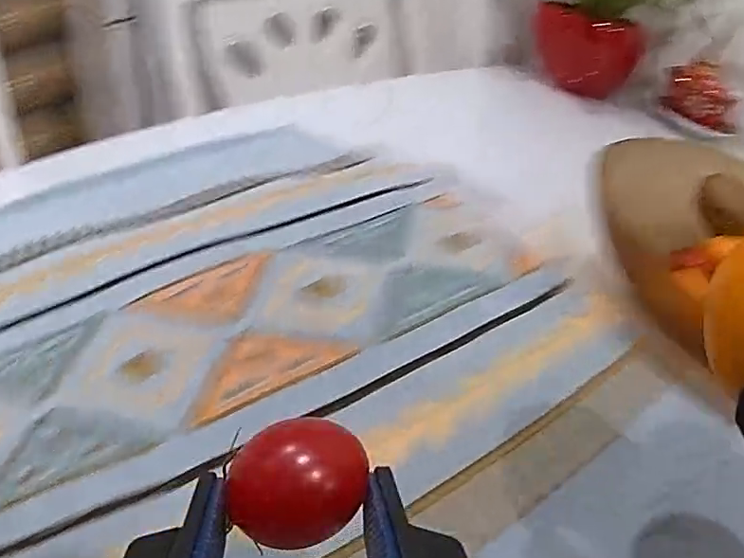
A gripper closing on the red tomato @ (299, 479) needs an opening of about one inch.
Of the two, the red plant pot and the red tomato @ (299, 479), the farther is the red plant pot.
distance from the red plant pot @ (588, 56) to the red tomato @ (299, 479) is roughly twenty-eight inches
